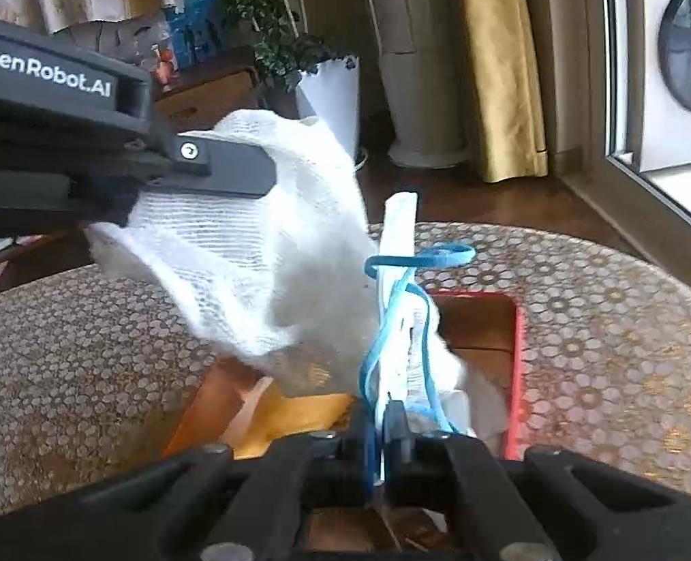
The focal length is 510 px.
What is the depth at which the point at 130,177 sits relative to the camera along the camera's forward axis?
0.400ft

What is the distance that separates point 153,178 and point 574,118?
142.8 cm

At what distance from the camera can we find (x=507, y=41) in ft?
3.93

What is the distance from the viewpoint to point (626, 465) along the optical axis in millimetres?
245

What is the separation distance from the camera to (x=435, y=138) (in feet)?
5.13

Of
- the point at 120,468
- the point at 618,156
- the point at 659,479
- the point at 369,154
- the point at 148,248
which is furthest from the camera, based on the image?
the point at 369,154

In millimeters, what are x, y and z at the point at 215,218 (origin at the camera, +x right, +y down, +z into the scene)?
(-41, -19, 154)

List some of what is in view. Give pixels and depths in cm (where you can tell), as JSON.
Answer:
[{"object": "face mask", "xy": [401, 305]}, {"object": "red tray", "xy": [516, 367]}, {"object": "desk", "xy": [663, 346], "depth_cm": 30.1}, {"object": "white mesh cloth", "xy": [281, 251]}]

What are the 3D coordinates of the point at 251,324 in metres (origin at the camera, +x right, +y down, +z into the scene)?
(-0.031, 0.014, 0.164)

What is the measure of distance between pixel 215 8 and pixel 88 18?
17.23 inches

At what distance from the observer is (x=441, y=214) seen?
1.40 metres

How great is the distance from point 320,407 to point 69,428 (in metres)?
0.25

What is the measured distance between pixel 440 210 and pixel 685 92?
34.79 inches

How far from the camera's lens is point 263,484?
0.08 m

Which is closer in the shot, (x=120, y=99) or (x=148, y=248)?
(x=120, y=99)

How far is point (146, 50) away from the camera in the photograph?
1.49 meters

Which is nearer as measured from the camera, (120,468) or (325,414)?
(325,414)

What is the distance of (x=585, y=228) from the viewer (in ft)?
3.97
